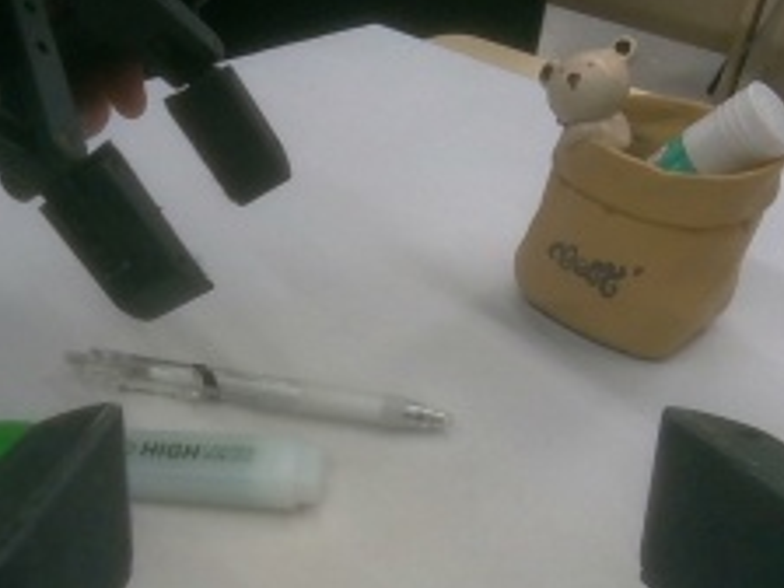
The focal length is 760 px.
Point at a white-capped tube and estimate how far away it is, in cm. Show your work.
Location: (733, 127)
Edges: (707, 117), (743, 169)
Size in pixels = √((743 − 707)² + (169 − 117)²) = 63 px
Physical size ≈ 2.1 cm
Depth = focal length × physical size / size in pixels = 760 × 2.1 / 63 = 25.3 cm
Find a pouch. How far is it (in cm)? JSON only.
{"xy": [645, 243], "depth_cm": 26.6}
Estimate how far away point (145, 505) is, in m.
0.243
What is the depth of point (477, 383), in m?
0.286
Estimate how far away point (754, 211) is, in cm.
26.0
